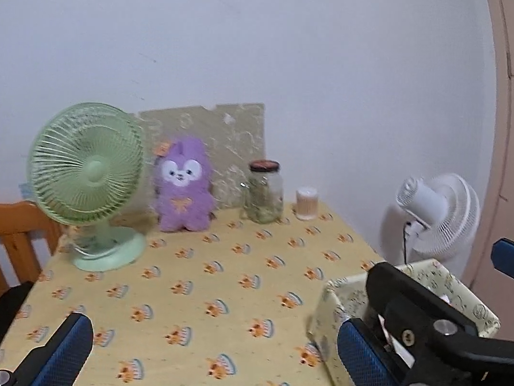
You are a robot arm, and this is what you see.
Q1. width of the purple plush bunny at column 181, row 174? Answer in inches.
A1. 5.0 inches

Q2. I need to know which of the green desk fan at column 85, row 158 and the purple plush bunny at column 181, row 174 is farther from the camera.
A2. The purple plush bunny

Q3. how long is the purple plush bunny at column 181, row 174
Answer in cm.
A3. 22.3 centimetres

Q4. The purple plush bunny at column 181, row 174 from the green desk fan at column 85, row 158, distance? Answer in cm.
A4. 26.9 centimetres

